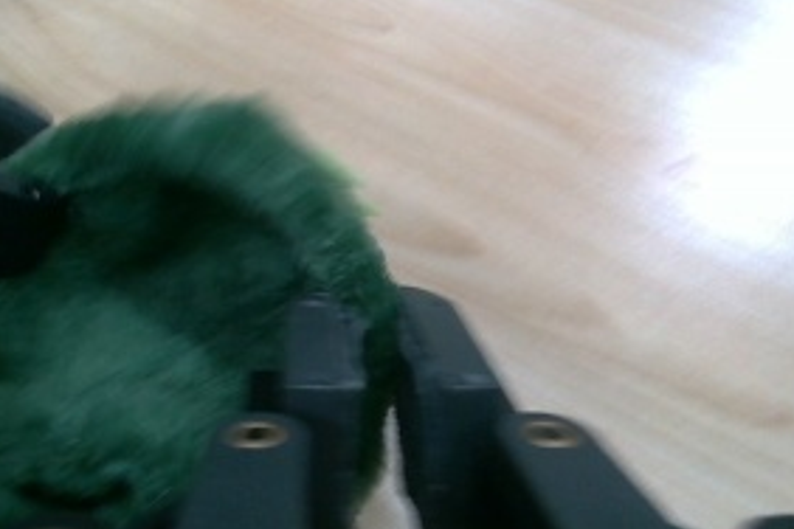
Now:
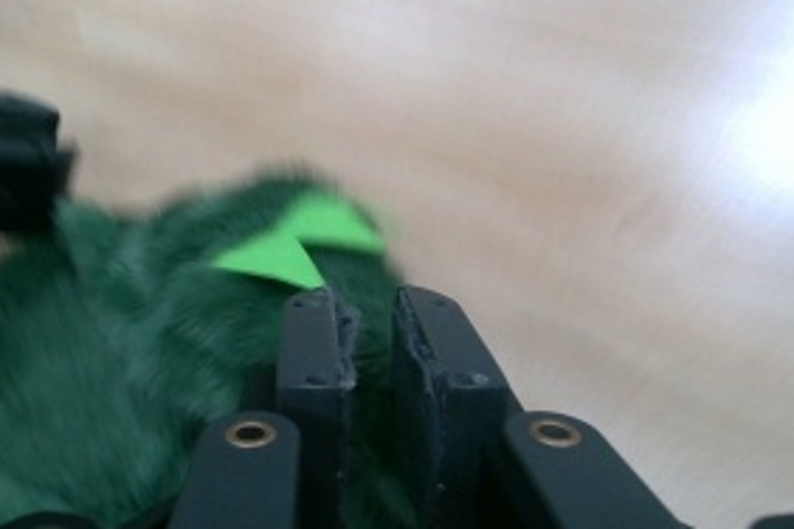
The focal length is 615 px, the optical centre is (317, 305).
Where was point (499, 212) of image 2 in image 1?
[565, 144]
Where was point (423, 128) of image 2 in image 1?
[500, 63]
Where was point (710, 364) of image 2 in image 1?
[730, 285]
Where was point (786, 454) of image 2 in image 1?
[782, 358]
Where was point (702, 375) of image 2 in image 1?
[723, 293]
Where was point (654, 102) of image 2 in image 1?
[701, 71]
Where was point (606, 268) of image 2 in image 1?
[652, 201]
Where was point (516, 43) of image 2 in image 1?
[585, 1]
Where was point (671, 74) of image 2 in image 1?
[717, 49]
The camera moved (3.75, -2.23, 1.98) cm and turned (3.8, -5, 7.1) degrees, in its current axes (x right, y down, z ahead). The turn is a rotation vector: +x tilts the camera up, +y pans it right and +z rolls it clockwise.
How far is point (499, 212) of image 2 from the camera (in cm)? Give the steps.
Same point in image 1: (565, 144)
Lens distortion: small
Without the rotation = (565, 144) rotated by (-3.8, 5, -7.1) degrees = (605, 148)
Shift in x = 605 − 499 = 106 px
Pixels from centre = 605 − 317 = 288 px
Depth = (focal length × move right − pixels from centre × move ahead) / shift = (615 × 3.75 − 288 × 1.98) / 106 = (2306.25 − 570.24) / 106 = 1736.01 / 106 = 16.4 cm
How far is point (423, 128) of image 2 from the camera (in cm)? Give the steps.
Same point in image 1: (500, 63)
Lens distortion: small
Without the rotation = (500, 63) rotated by (-3.8, 5, -7.1) degrees = (525, 79)
Shift in x = 525 − 423 = 102 px
Pixels from centre = 525 − 317 = 208 px
Depth = (focal length × move right − pixels from centre × move ahead) / shift = (615 × 3.75 − 208 × 1.98) / 102 = (2306.25 − 411.84) / 102 = 1894.41 / 102 = 18.6 cm
